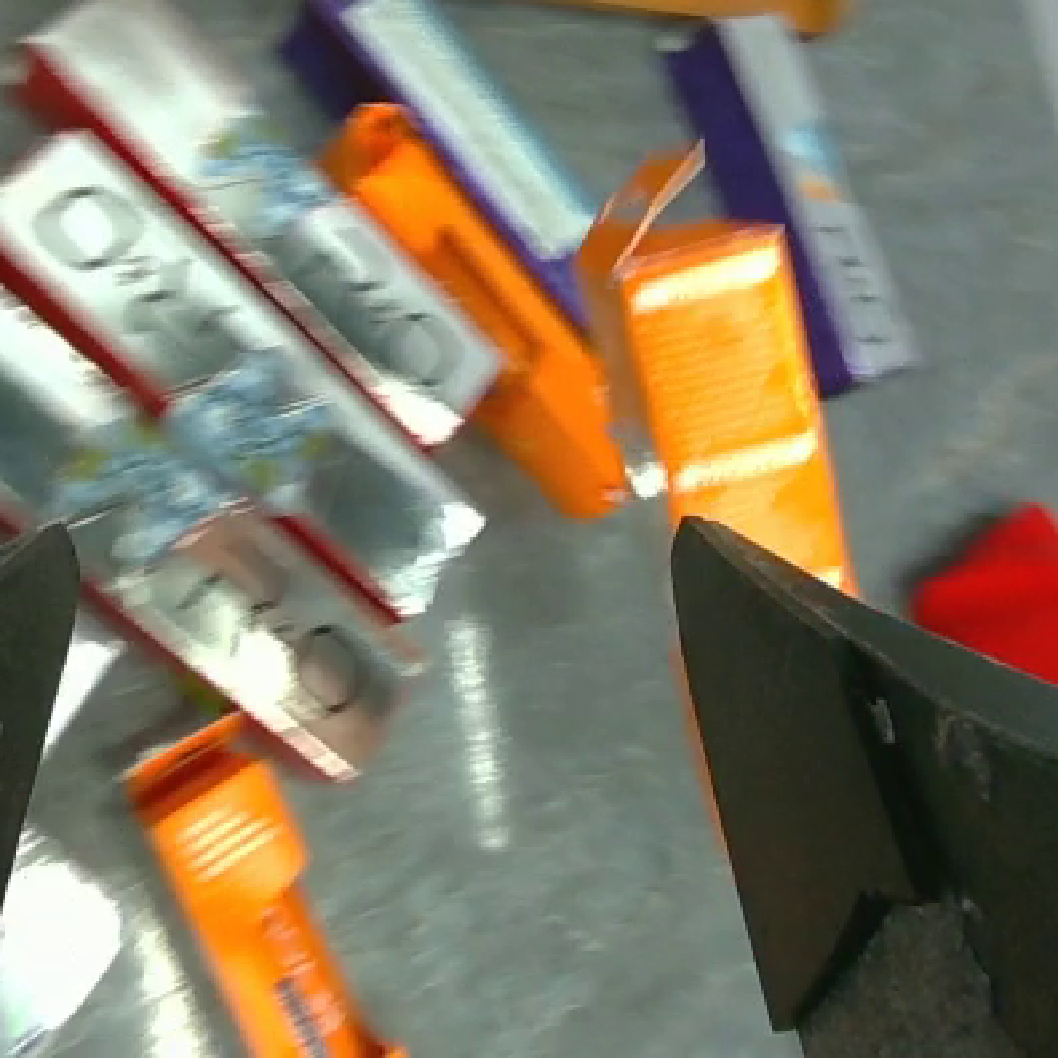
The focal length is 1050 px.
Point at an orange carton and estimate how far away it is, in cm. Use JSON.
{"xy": [543, 410], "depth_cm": 39.6}
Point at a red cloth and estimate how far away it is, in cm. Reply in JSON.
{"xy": [1024, 597], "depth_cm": 51.1}
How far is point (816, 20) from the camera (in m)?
0.563
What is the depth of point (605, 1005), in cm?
38.6
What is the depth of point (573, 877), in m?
0.392
